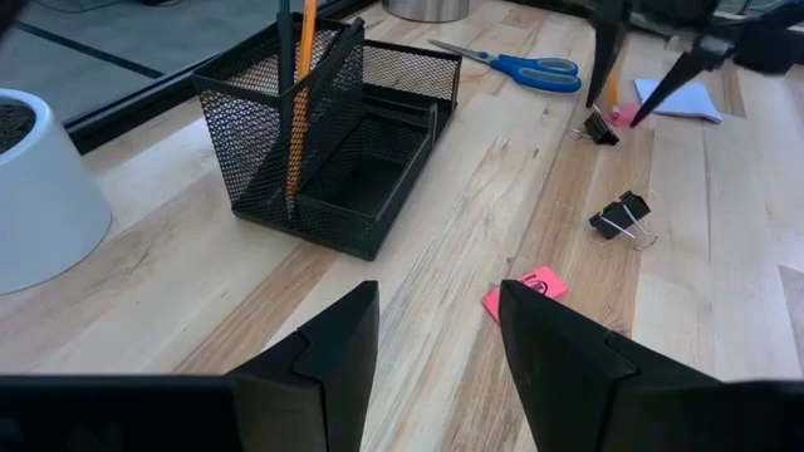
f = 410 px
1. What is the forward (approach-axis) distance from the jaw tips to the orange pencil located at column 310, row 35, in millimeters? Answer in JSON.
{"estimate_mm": 188}
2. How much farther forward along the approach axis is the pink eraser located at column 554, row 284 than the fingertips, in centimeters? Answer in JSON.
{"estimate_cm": 12}
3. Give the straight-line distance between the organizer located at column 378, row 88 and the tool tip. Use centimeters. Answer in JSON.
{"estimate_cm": 33}
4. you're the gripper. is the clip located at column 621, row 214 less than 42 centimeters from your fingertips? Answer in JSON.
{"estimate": true}
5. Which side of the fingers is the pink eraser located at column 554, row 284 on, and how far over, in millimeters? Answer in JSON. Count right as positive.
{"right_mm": 80}
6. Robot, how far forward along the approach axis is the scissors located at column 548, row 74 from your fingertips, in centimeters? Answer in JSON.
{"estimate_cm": 37}
